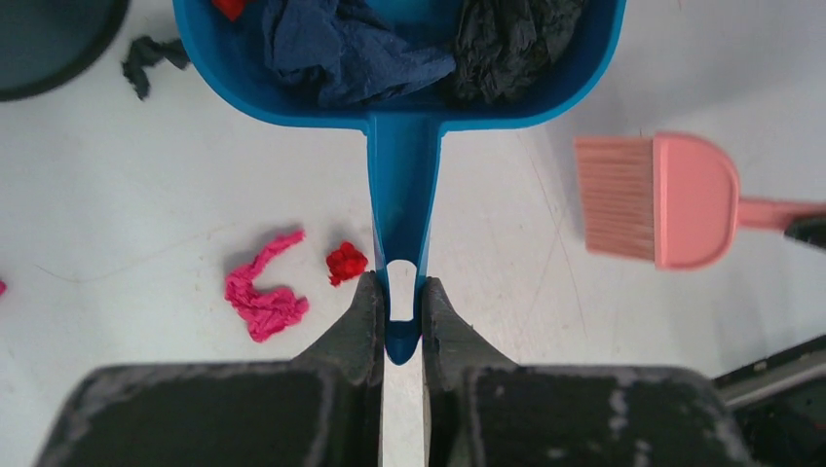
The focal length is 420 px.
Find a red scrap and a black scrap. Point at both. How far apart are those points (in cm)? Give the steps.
Red scrap: at (345, 260), depth ~ 35.4 cm
Black scrap: at (147, 51), depth ~ 32.5 cm
Gap across the image ~ 22.4 cm
Depth gap = 35.4 - 32.5 = 2.9 cm
Total distance = sqrt(gap across the image**2 + depth gap**2) = sqrt(22.4**2 + 2.9**2) = 22.6 cm
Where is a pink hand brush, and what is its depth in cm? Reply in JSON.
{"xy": [666, 209], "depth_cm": 31.8}
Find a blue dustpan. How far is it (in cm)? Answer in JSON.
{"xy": [405, 124], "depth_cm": 11.6}
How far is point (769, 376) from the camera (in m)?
0.450
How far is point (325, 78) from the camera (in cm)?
11.6
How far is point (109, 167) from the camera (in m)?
0.347
